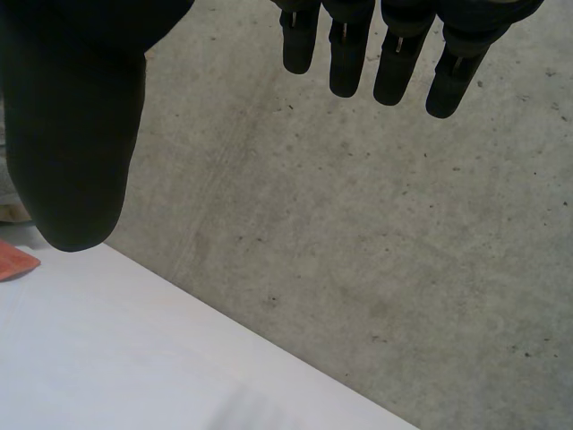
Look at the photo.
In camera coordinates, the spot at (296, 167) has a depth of sixty-eight centimetres.
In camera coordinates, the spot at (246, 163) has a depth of seventy centimetres.
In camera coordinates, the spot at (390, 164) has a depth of sixty-four centimetres.
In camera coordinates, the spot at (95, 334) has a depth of forty-six centimetres.
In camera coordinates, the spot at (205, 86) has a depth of seventy-two centimetres.
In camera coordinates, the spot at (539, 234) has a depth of fifty-nine centimetres.
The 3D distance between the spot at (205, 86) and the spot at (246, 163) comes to eighteen centimetres.
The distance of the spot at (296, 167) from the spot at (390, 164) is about seventeen centimetres.
